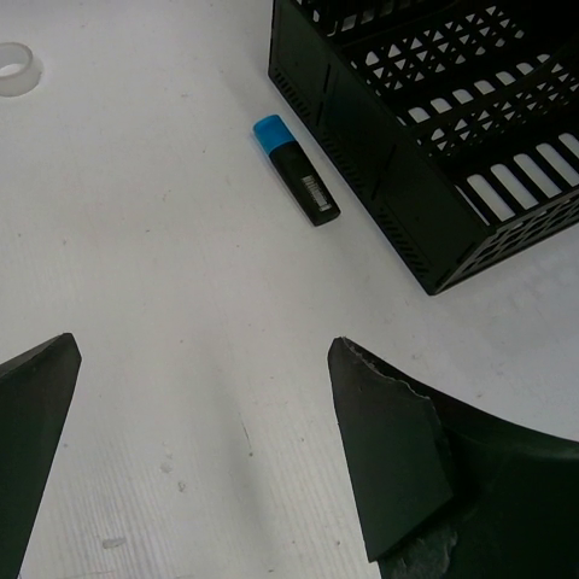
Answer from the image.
Q: Lateral shift needed to align the end effector with the blue-capped marker? Answer in inches.
A: Right: 2.2 inches
Q: Approach-axis distance from fingertips to the blue-capped marker, please. Answer in inches.
A: ~9.9 inches
